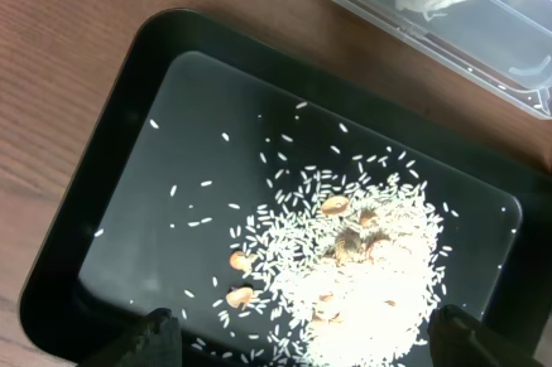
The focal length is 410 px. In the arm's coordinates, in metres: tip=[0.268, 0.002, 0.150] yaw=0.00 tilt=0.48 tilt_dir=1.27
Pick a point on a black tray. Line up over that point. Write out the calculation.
Black tray: pixel (206, 82)
Going straight down, the gripper lands at: (259, 239)
Gap right in the image ≈ -0.032 m
Gap up in the image ≈ 0.093 m
Image right, in the arm's axes = (cos(yaw), sin(yaw)) = (cos(0.00), sin(0.00)) = (1.000, 0.000)
Image up, in the arm's axes = (-sin(yaw), cos(yaw)) = (0.000, 1.000)
Move = gap right × image right + gap up × image up = -0.032 × (1.000, 0.000) + 0.093 × (0.000, 1.000) = (-0.032, 0.093) m
Goal = tip + move = (0.268, 0.002) + (-0.032, 0.093) = (0.236, 0.095) m
Length of the move = √((-0.032)² + 0.093²) = 0.098 m
Lined up before the move (within 0.02 m)? 0.098 ≥ 0.02, so no
